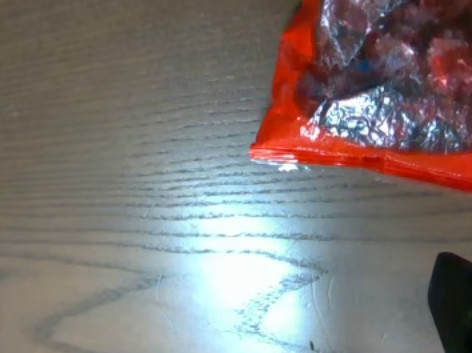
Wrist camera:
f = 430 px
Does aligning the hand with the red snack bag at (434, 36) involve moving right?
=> yes
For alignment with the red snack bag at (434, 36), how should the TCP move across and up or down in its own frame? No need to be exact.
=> right 8cm / up 4cm
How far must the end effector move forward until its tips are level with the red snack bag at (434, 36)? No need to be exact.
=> 8cm
